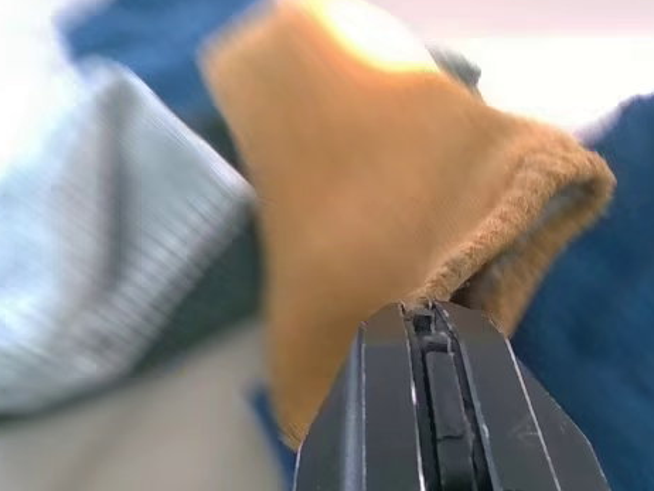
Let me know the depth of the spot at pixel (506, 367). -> 0.07 metres
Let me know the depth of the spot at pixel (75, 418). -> 0.16 metres
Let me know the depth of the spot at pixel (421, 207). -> 0.12 metres
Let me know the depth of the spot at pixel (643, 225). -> 0.11 metres
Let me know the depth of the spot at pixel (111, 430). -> 0.15 metres
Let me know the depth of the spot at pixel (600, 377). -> 0.10 metres
